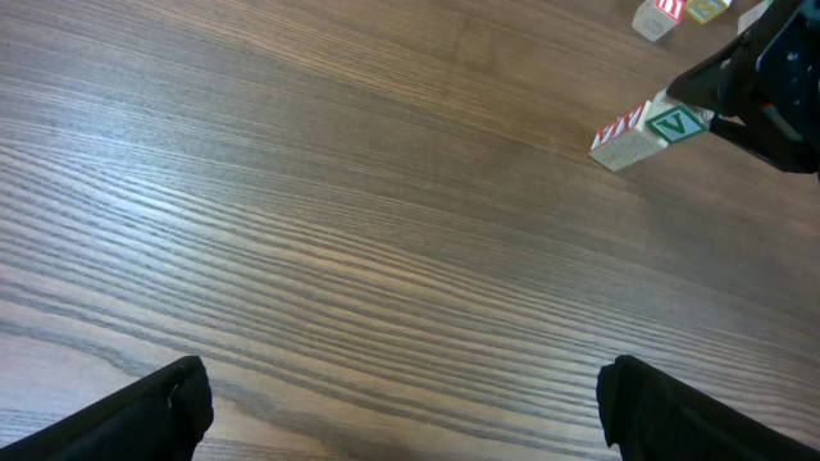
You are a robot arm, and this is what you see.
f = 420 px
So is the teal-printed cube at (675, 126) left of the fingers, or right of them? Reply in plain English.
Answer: Hmm, right.
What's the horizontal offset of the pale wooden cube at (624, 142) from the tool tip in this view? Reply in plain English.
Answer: Something like 17 cm to the right.
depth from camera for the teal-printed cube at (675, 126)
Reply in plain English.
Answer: That's 30 cm.
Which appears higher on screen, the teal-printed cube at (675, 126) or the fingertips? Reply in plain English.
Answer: In the picture, the teal-printed cube at (675, 126) appears higher than the fingertips.
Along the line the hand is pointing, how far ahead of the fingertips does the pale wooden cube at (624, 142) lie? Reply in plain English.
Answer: The pale wooden cube at (624, 142) is 26 cm ahead.
